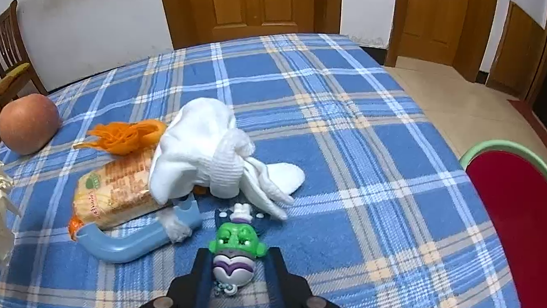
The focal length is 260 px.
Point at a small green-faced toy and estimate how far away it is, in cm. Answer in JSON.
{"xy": [237, 246], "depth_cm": 12.1}
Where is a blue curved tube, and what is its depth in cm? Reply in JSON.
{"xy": [152, 237], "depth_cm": 13.2}
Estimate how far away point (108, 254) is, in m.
0.129
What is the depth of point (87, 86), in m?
0.301
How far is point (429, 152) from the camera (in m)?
0.159
